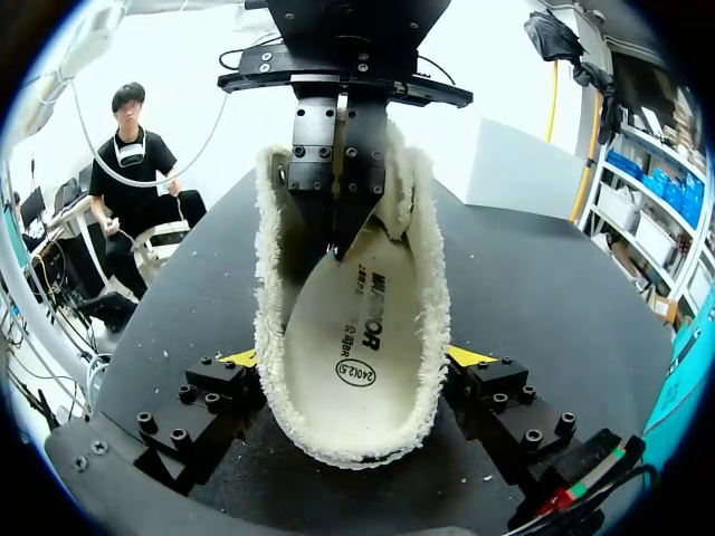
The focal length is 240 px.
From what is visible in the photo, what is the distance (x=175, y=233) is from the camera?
1518 millimetres

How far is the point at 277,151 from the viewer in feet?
0.341

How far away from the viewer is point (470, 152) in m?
0.294

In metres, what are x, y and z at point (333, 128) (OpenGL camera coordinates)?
(-0.012, 0.065, -0.100)

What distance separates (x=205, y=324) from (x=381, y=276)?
125mm

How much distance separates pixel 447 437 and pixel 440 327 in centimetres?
6.3

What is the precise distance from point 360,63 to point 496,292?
0.626ft

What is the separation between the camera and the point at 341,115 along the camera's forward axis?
10.5 centimetres

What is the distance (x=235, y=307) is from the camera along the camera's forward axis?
150mm

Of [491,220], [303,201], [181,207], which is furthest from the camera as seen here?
[181,207]

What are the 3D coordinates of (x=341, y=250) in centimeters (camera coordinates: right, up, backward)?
(-0.9, 0.7, -11.5)

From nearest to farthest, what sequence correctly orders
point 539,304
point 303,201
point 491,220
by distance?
point 303,201, point 539,304, point 491,220

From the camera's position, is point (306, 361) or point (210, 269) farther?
point (210, 269)

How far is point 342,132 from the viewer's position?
10.6 cm

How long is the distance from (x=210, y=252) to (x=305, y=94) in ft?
0.589

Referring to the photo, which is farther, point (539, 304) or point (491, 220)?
point (491, 220)

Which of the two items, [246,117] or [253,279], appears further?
[246,117]

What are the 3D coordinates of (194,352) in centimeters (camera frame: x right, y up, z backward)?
(-10.4, -5.5, -11.6)

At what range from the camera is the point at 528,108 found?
0.882 metres

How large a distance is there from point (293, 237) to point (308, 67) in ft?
0.281

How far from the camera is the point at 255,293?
16.4 centimetres

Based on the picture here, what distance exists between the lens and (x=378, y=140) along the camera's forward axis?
10.3cm

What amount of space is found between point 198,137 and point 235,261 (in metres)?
1.448
